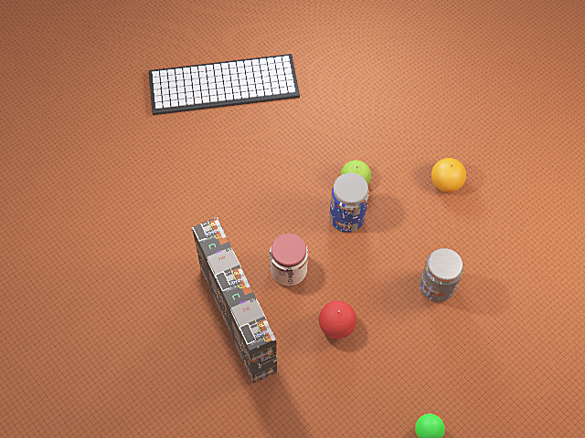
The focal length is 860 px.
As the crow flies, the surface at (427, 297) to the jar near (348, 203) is 0.26 m.
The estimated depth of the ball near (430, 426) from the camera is 1.65 m.
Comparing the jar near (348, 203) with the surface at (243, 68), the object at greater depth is the surface at (243, 68).
